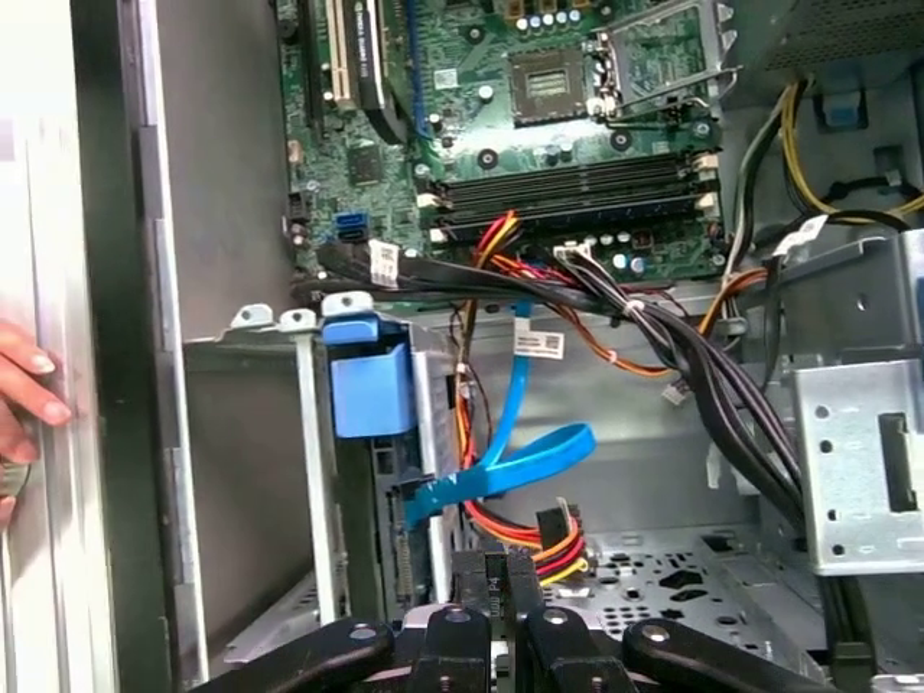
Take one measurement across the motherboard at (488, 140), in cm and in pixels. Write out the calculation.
Physical span ~ 24.5 cm
Edge pixels: (288, 140), (719, 140)
Span in pixels = 719 - 288 = 431 px
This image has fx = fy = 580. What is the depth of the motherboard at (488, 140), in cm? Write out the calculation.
Distance from the camera = focal length * physical span / span in pixels = 580 * 24.5 / 431 = 33.0 cm
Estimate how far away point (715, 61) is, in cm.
29.1
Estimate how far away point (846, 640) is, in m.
0.171
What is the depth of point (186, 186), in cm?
23.4
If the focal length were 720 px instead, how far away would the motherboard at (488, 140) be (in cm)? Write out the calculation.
Distance from the camera = focal length * physical span / span in pixels = 720 * 24.5 / 431 = 40.9 cm
